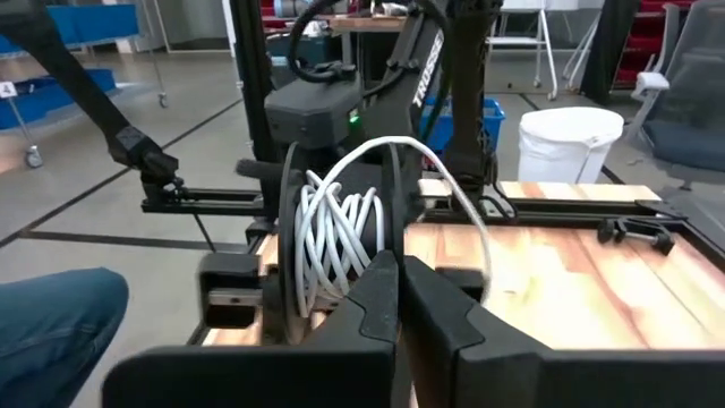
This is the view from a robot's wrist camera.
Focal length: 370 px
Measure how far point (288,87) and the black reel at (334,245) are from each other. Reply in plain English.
approx 0.18 meters
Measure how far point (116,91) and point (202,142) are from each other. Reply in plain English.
approx 1.46 meters
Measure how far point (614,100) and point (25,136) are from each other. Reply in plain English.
approx 5.28 meters
